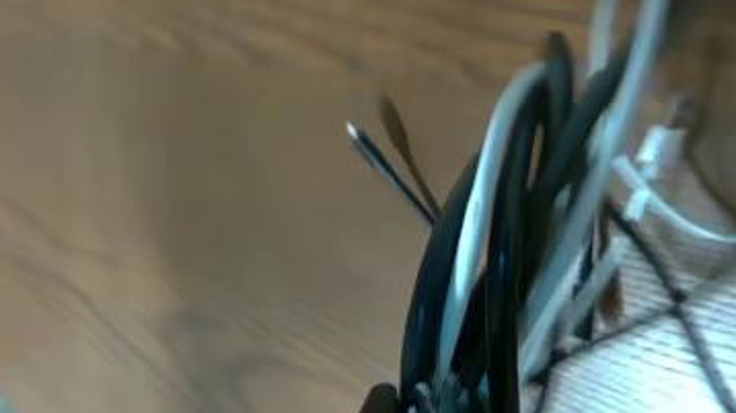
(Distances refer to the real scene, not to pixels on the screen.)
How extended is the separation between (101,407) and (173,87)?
0.32 metres

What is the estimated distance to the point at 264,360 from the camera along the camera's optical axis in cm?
43.9

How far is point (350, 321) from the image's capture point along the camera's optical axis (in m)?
0.38

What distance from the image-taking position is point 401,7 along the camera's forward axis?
329mm

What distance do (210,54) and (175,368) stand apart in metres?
0.24

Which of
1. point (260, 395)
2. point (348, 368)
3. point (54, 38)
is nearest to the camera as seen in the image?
point (348, 368)

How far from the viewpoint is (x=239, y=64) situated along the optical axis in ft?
1.40

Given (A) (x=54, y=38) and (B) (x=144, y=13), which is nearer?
(B) (x=144, y=13)

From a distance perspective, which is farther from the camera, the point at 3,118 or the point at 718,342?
the point at 3,118

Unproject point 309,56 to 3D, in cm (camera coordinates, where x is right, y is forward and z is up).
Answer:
(-3.2, 37.9, 8.5)

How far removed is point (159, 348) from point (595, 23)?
1.379 ft

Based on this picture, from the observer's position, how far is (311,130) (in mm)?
385

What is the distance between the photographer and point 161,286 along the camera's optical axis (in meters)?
0.53

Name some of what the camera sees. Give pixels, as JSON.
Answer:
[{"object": "cords", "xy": [547, 171]}]

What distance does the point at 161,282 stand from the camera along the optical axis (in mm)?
525

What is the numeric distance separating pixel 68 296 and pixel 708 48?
60.3cm

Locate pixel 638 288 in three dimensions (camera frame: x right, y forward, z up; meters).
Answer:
(0.107, 0.258, -0.033)

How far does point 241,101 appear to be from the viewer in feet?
1.41
